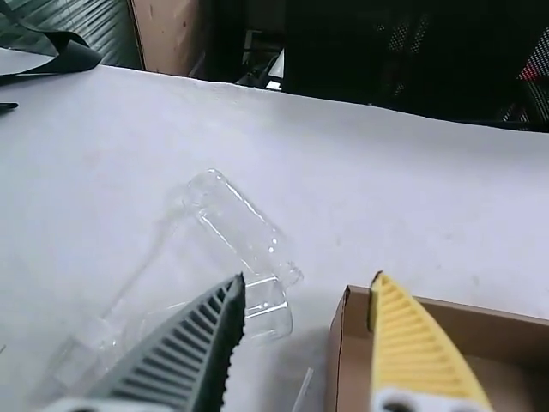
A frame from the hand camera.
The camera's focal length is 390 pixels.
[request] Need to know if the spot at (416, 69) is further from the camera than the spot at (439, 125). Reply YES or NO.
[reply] YES
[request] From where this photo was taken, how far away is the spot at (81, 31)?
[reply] about 82.6 cm
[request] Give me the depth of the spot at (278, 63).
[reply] about 68.5 cm
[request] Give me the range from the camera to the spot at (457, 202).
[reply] about 35.1 cm
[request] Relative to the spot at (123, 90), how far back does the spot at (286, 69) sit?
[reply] about 14.6 cm
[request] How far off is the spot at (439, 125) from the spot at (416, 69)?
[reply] about 11.1 cm
